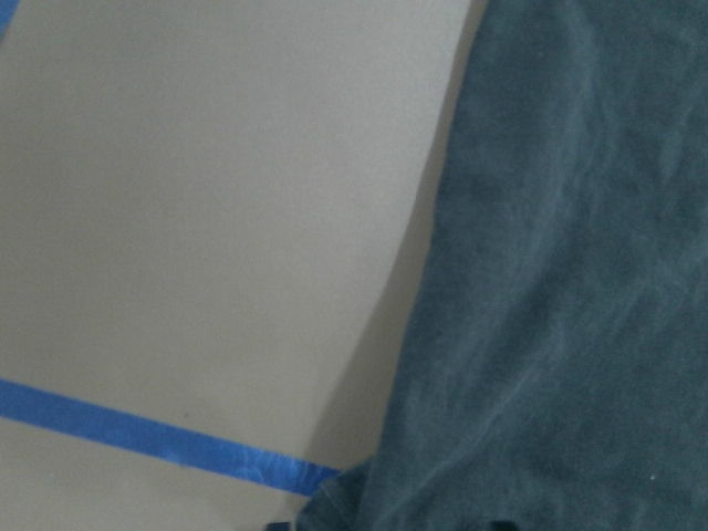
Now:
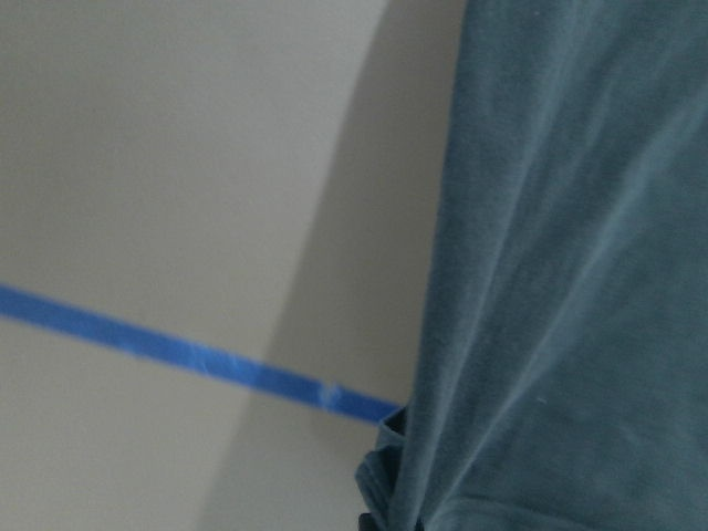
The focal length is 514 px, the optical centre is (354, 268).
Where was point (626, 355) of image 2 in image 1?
out of view
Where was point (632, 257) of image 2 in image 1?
out of view
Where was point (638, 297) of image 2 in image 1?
out of view
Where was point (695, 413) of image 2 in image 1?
out of view
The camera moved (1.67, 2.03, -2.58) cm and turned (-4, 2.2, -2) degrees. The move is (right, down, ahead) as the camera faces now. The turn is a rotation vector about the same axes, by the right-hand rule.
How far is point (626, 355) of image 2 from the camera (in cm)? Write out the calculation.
Match in image 1: out of view, so can't triangulate
Depth ≈ 22.0 cm
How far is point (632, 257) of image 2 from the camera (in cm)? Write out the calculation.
Match in image 1: out of view, so can't triangulate
Depth ≈ 21.9 cm
